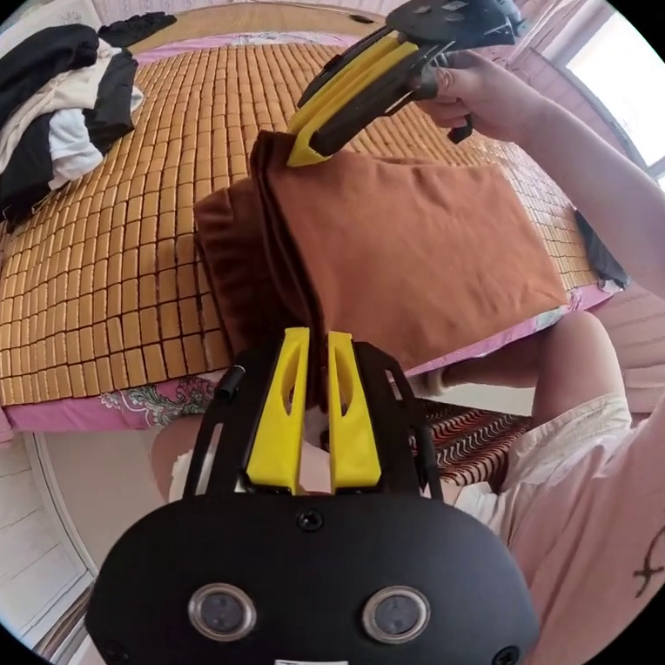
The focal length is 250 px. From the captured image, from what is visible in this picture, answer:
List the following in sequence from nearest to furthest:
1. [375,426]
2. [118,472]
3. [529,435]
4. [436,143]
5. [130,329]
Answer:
[375,426] → [130,329] → [529,435] → [436,143] → [118,472]

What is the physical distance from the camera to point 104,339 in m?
0.217

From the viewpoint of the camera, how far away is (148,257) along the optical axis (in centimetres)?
24.3

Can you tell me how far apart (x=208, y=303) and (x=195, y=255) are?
0.214ft

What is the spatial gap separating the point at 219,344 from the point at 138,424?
0.542ft

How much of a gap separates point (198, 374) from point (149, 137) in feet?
1.367

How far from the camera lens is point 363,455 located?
0.067 m

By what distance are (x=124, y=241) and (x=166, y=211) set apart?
72 millimetres

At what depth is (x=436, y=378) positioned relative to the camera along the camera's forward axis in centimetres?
86.4

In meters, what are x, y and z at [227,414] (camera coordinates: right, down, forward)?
(-0.035, 0.028, 0.075)

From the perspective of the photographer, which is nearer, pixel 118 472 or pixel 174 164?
pixel 174 164

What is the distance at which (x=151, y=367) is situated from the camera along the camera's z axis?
0.228 meters

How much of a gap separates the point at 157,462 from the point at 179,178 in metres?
0.374

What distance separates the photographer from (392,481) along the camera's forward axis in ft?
0.198

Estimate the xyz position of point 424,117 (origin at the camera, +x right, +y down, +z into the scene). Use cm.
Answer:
(22.3, -49.7, 42.0)

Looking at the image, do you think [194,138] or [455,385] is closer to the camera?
[194,138]

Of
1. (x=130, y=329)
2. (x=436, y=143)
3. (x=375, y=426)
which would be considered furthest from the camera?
(x=436, y=143)

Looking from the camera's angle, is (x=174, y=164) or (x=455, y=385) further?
(x=455, y=385)

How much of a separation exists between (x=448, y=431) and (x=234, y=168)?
0.616m

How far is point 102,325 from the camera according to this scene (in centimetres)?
21.8

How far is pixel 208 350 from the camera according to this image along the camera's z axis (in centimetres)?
24.8

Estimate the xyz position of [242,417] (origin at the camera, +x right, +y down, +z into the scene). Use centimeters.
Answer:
(-2.9, 2.8, 7.5)

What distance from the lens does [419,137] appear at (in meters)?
0.397
